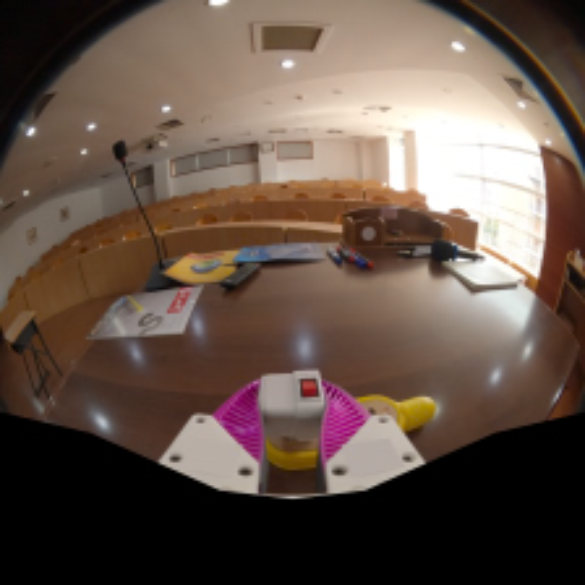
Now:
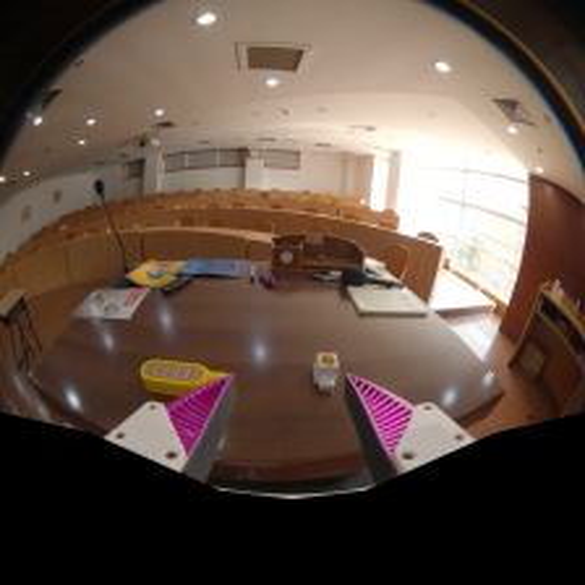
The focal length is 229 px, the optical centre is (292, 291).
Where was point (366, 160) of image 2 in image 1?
[380, 143]
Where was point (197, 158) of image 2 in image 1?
[207, 158]
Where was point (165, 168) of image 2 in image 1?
[176, 172]
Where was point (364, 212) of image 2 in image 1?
[391, 194]
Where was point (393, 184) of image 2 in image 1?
[410, 164]
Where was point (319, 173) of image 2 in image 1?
[335, 160]
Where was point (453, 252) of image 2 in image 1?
[479, 227]
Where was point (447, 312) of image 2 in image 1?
hidden
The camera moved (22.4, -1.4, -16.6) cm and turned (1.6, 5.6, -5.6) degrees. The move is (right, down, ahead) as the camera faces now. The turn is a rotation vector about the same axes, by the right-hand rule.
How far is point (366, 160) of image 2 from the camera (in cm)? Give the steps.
Match in image 1: (380, 143)
Lens distortion: too large to triangulate
Depth ~ 620.5 cm
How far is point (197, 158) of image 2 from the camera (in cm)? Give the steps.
Match in image 1: (207, 158)
Lens distortion: too large to triangulate
Depth ~ 619.2 cm
